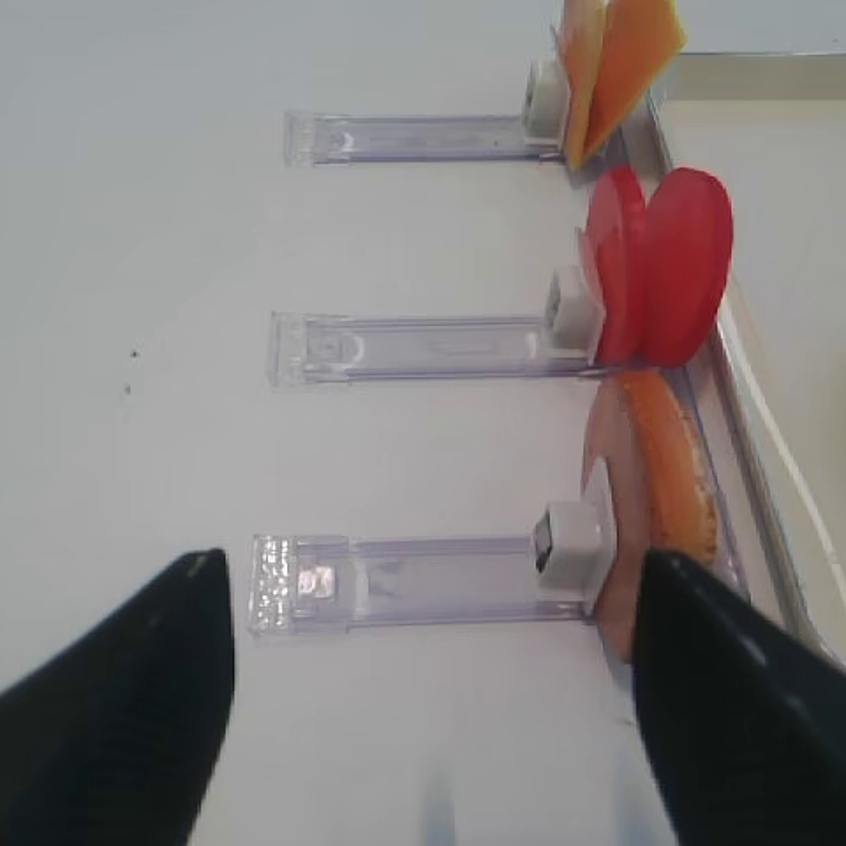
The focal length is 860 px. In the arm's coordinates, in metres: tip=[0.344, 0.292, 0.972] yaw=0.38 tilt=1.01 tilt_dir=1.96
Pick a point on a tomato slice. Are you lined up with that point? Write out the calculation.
Tomato slice: at (691, 210)
Spot straight below the gripper: (439, 838)
Gap right in the picture ≈ 0.104 m
Gap up in the picture ≈ 0.206 m
Picture right, in the arm's axes = (cos(yaw), sin(yaw)) = (cos(0.38), sin(0.38)) = (0.929, 0.371)
Picture up, in the arm's axes = (-sin(yaw), cos(yaw)) = (-0.371, 0.929)
Move = gap right × picture right + gap up × picture up = 0.104 × (0.929, 0.371) + 0.206 × (-0.371, 0.929) = (0.020, 0.230) m
New position = tip + move = (0.344, 0.292) + (0.020, 0.230) = (0.364, 0.522) m
Length of the move = √(0.020² + 0.230²) = 0.231 m
Lined up (within 0.02 m)? 0.231 ≥ 0.02, so no
